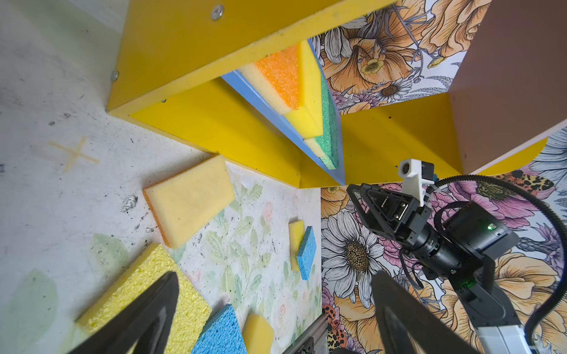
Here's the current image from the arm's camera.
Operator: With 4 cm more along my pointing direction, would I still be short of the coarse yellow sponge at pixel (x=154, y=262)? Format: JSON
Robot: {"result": true}
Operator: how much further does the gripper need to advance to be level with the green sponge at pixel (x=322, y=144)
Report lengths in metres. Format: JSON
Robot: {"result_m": 0.192}
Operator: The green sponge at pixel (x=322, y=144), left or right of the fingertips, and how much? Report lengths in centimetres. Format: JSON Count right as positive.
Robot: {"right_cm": 6.4}
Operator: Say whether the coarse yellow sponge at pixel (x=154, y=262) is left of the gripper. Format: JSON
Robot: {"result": true}
